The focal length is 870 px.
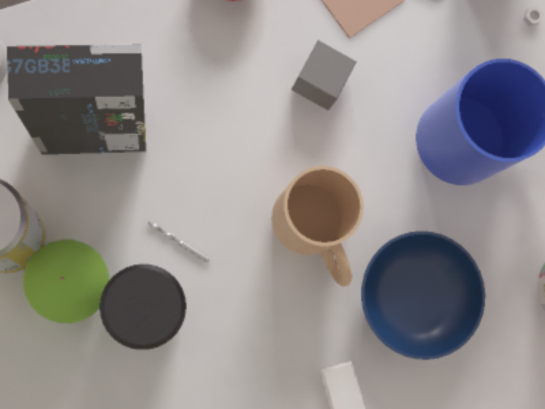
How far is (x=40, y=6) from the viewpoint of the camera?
2.651 feet

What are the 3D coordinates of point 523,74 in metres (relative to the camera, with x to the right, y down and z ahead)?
(0.217, -0.112, 0.752)

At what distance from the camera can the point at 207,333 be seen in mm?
782

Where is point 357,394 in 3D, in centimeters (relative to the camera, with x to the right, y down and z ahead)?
(7.7, 17.2, 78.0)

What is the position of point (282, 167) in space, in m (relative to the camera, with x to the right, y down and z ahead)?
(0.010, -0.035, 0.815)

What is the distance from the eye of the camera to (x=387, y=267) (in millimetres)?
806

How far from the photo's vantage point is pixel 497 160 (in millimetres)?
724

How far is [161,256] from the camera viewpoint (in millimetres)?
787

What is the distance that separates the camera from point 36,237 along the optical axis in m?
0.719

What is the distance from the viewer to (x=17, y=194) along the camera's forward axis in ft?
2.170

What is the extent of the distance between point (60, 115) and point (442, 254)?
36.9 cm

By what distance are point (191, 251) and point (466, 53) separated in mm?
334

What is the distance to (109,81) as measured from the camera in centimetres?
62.0

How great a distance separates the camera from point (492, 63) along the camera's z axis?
0.738 m
